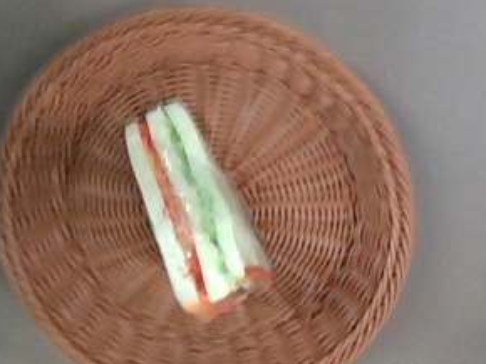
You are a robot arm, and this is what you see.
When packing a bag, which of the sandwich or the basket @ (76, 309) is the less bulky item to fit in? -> The sandwich.
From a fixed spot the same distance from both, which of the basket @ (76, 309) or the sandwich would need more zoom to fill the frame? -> The sandwich.
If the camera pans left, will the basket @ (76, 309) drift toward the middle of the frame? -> Yes.
